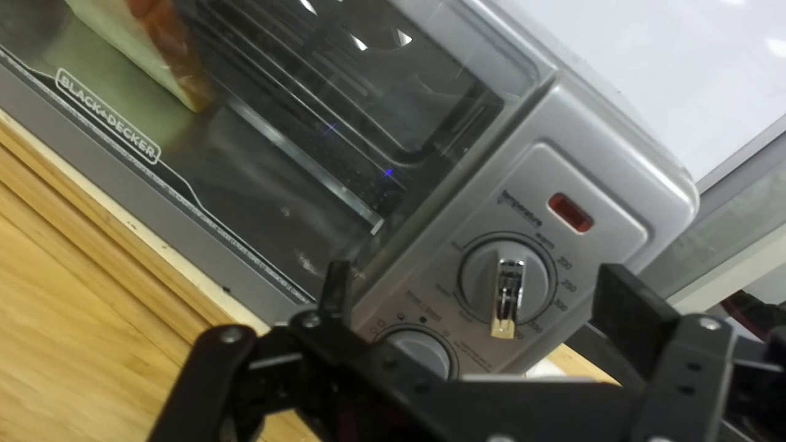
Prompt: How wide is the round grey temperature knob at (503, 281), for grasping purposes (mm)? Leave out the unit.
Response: 38

